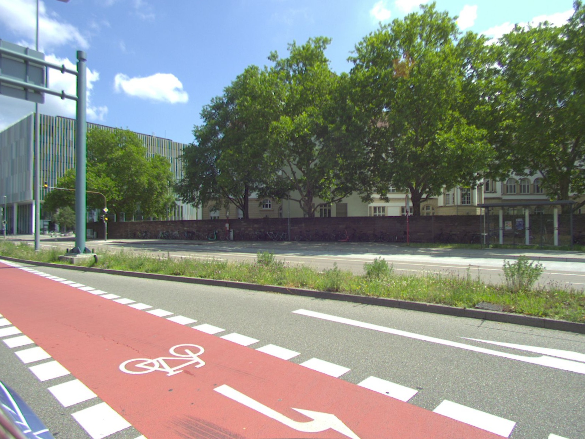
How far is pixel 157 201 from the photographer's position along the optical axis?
55.8 meters

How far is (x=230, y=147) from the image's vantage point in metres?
31.2

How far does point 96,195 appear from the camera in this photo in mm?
46963

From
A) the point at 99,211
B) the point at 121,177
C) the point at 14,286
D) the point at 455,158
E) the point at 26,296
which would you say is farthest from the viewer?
the point at 99,211

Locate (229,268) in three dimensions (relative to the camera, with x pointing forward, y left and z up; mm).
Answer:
(10488, 1786, -1355)

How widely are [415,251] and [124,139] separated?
48136 millimetres

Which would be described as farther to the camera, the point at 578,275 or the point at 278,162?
the point at 278,162

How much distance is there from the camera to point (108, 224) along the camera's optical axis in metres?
52.9

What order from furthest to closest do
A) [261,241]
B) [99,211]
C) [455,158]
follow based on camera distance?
[99,211], [261,241], [455,158]

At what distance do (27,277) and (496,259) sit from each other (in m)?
18.6

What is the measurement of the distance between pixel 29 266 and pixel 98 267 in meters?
4.50

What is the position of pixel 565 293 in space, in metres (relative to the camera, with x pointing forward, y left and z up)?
(6.09, -4.63, -1.22)

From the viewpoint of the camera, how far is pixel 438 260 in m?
17.5

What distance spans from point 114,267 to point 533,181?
6756cm

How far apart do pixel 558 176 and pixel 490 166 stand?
5188mm

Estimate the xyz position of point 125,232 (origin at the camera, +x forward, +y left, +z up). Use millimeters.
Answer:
(50194, 22747, -1723)

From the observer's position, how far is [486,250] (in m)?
20.1

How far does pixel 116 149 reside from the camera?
174ft

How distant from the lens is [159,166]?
56.6m

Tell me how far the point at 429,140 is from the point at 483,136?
5905 mm

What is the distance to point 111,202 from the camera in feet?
162

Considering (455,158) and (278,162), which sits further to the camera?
(278,162)

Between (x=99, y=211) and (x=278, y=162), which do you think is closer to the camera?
(x=278, y=162)
